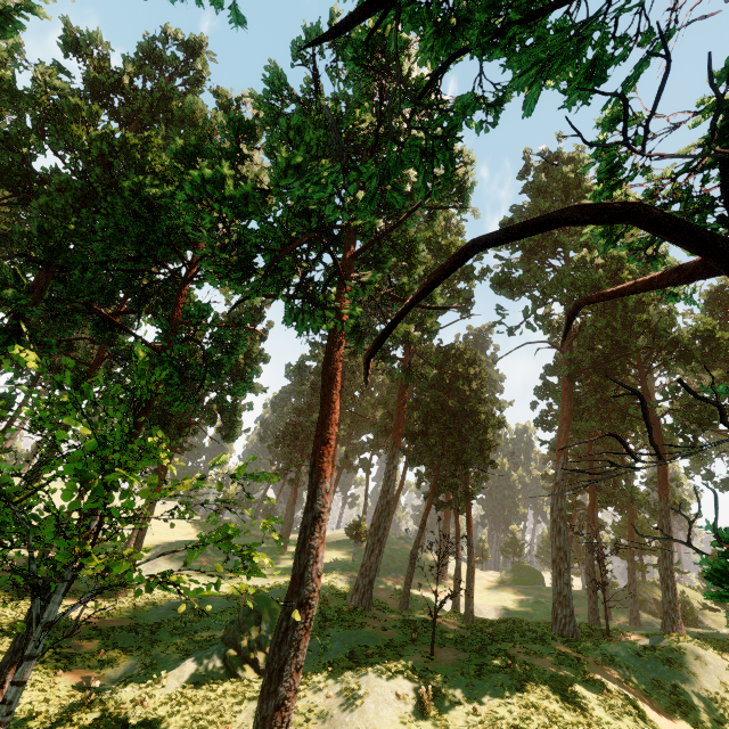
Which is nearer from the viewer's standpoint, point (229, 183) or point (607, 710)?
point (229, 183)

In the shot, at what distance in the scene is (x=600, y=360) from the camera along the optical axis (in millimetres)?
27891

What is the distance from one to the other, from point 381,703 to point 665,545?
21.4 meters

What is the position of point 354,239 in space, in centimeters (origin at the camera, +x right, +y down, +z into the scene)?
(-41, -534, 1559)

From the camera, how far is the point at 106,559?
26.4 ft

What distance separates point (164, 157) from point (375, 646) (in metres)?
26.3

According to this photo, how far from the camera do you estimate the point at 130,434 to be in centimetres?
1005

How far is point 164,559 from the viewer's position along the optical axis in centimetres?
3819

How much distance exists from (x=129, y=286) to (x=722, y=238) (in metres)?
25.4

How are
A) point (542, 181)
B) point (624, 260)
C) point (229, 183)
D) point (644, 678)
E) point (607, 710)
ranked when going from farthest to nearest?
1. point (542, 181)
2. point (624, 260)
3. point (644, 678)
4. point (607, 710)
5. point (229, 183)

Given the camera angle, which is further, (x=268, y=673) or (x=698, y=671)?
(x=698, y=671)

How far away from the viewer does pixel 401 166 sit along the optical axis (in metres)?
2.84

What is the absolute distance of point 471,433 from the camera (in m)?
31.7

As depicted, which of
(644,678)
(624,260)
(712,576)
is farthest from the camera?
(624,260)

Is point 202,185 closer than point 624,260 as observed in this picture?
Yes

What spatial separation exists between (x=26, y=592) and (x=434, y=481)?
31.1 metres

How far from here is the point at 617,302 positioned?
88.0ft

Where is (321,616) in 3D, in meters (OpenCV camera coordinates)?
(-2.41, 14.24, 20.58)

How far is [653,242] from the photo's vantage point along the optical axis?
17.8ft

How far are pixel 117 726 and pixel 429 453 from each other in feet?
78.4

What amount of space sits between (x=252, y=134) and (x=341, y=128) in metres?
4.54

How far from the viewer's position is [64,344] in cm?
3109

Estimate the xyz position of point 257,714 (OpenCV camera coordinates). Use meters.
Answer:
(-2.58, 8.49, 8.84)
